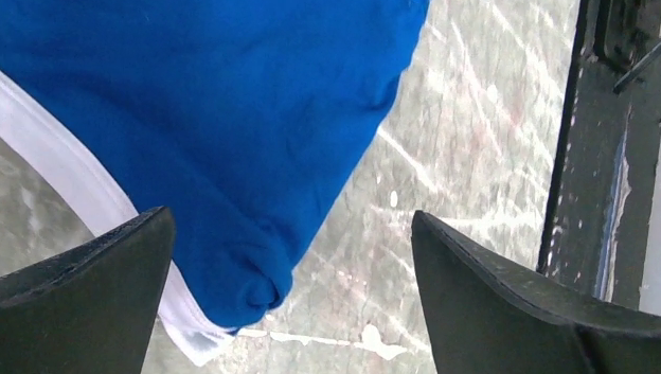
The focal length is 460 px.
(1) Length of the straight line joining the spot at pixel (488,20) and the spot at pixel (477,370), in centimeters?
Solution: approx 26.9 cm
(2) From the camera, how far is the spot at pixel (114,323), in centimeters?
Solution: Depth: 10.4 cm.
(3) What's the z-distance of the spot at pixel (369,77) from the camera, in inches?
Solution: It's about 8.9 in away.
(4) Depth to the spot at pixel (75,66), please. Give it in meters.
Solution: Roughly 0.173 m from the viewpoint.
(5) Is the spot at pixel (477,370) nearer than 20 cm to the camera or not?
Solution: Yes
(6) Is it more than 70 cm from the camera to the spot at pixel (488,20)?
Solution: No
